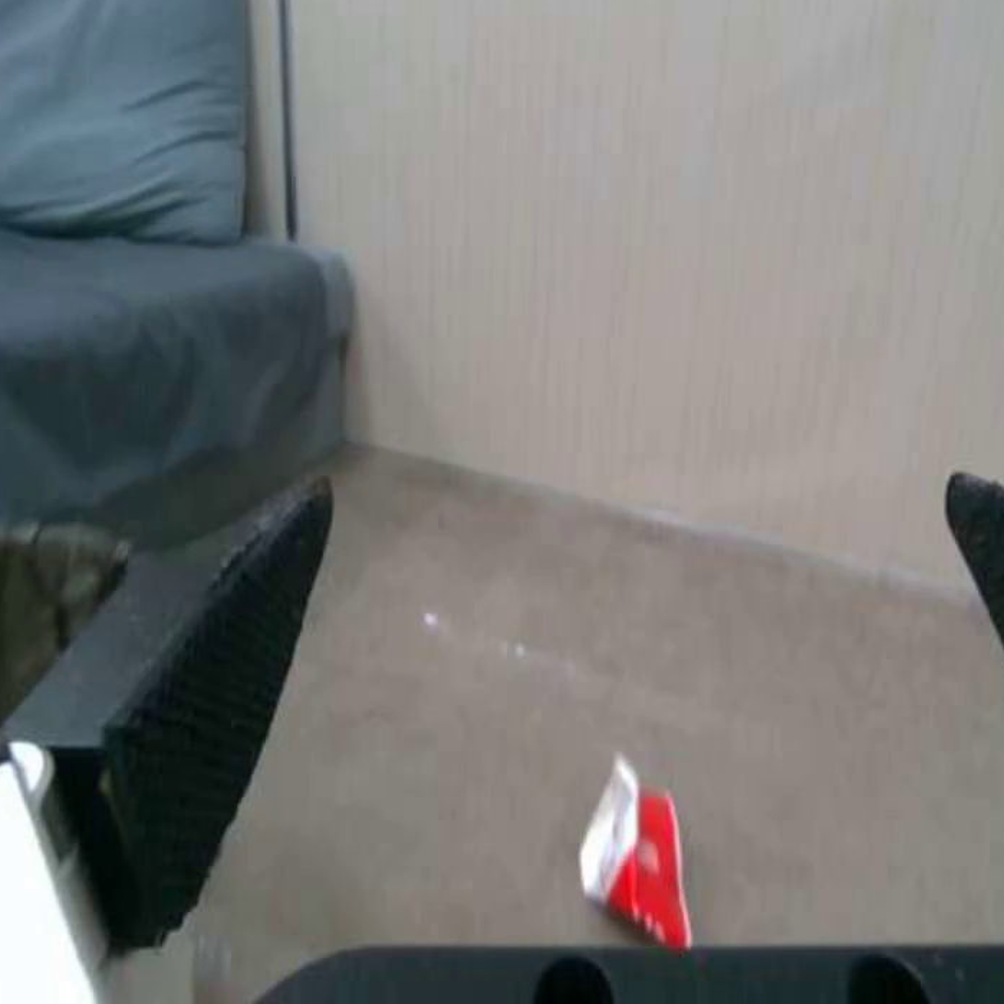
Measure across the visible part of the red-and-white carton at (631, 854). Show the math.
True size ~ 9.6 cm
Edges: (578, 860), (680, 849)
Apparent size = sqrt((680 - 578)**2 + (860 - 849)**2) = 103 px
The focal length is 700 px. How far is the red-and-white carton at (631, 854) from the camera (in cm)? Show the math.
Distance = focal length * true size / apparent size = 700 * 9.6 / 103 = 65.2 cm
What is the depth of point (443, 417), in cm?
136.8
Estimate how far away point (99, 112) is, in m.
1.136
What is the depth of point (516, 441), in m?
1.342
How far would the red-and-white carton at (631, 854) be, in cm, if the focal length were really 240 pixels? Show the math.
Distance = focal length * true size / apparent size = 240 * 9.6 / 103 = 22.4 cm
